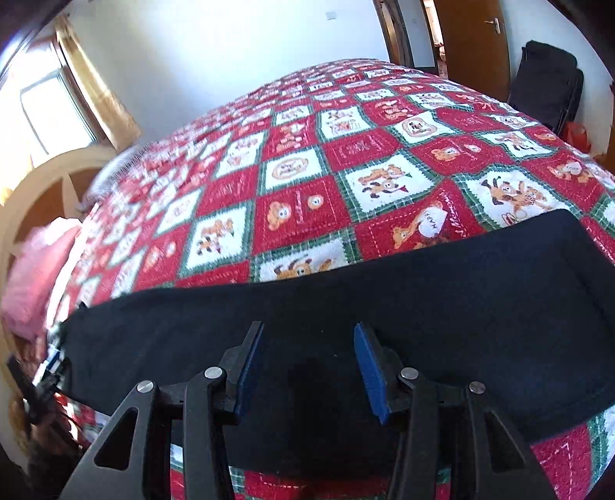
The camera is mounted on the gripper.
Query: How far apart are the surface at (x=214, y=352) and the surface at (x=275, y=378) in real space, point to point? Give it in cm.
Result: 5.4 cm
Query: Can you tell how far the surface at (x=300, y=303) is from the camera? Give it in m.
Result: 0.148 m
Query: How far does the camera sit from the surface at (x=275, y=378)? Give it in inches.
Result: 4.8 in
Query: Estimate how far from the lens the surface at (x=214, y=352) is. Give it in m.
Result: 0.148 m
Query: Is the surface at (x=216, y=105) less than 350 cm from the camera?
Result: yes
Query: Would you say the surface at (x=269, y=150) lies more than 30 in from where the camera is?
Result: no
